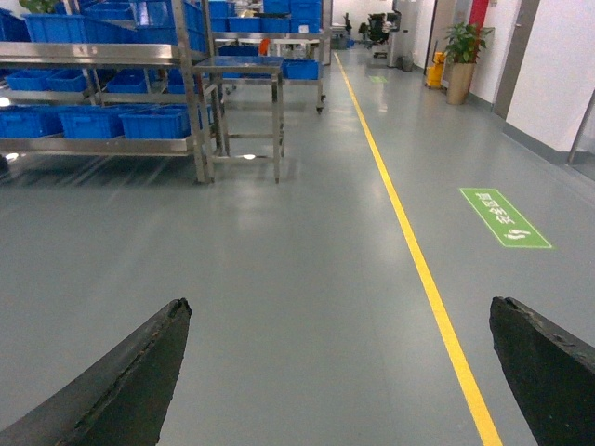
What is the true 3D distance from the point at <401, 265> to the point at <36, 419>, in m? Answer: About 1.847 m apart.
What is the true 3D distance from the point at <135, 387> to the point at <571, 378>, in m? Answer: About 0.086 m apart.
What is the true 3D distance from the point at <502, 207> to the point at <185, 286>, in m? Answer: About 1.967 m apart.
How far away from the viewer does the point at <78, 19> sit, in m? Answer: The camera is 2.055 m from the point at <78, 19>.
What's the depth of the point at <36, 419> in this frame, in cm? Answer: Around 6.2 cm.
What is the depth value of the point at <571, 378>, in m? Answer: 0.074 m from the camera.
